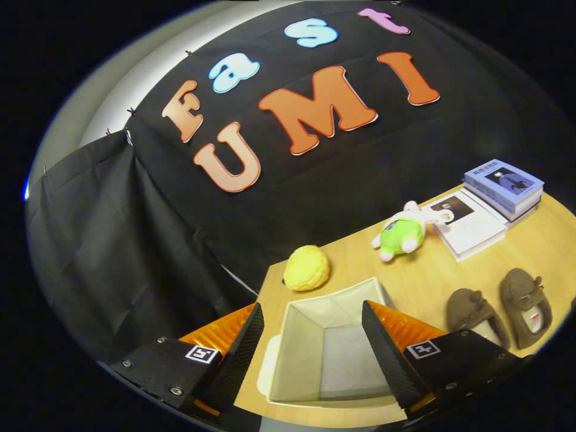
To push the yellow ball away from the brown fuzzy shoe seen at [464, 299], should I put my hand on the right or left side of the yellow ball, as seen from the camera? Right.
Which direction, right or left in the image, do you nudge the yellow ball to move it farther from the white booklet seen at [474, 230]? Left.
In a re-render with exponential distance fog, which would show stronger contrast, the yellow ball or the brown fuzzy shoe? The brown fuzzy shoe.
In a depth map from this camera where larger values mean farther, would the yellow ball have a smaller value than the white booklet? No.
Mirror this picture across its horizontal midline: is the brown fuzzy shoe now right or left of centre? Right.
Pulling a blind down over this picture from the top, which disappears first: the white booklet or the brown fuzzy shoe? The white booklet.
